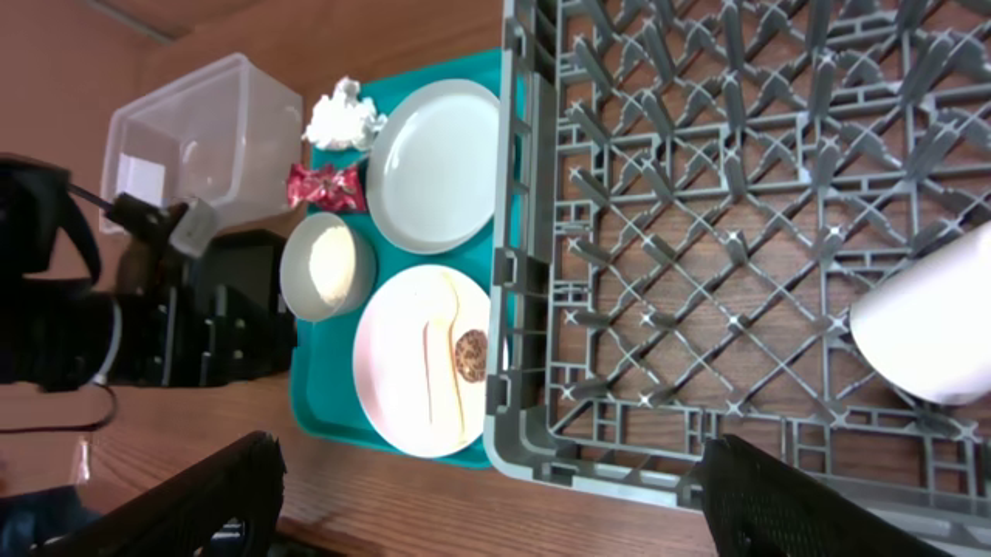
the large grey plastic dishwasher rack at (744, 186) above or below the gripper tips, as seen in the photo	above
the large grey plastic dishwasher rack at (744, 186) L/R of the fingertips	right
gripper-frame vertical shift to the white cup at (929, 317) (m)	0.056 down
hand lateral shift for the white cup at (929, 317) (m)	0.226 to the right
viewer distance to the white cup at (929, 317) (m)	0.258
